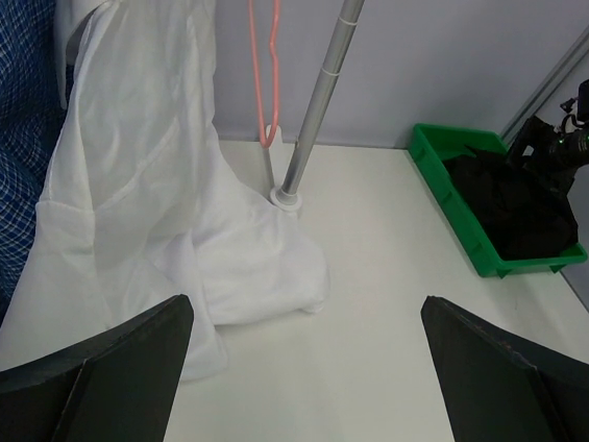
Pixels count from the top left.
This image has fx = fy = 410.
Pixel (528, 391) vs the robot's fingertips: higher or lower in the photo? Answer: Lower
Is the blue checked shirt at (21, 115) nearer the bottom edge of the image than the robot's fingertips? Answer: No
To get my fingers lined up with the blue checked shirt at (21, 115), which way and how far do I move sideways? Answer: Left by 7.6 inches
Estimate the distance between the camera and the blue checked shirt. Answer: 10.5 inches
